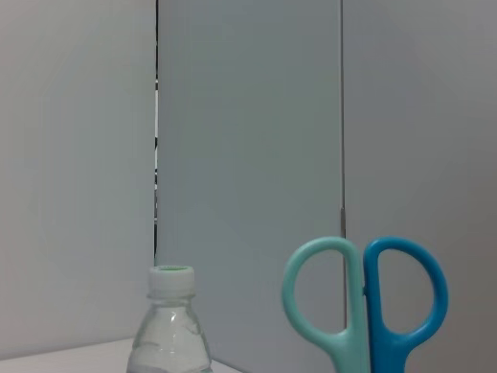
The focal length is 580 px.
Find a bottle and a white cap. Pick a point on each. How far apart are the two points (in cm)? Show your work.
Bottle: pixel (169, 344), depth ~ 38.3 cm
White cap: pixel (169, 281), depth ~ 38.9 cm
Offset across the image ~ 4.0 cm
Depth offset = 38.9 - 38.3 = 0.6 cm
Straight-line distance = sqrt(offset across the image**2 + depth offset**2) = sqrt(4.0**2 + 0.6**2) = 4.0 cm
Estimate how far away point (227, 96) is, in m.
0.777
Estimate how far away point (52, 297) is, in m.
0.827
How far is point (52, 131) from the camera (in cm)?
83.3
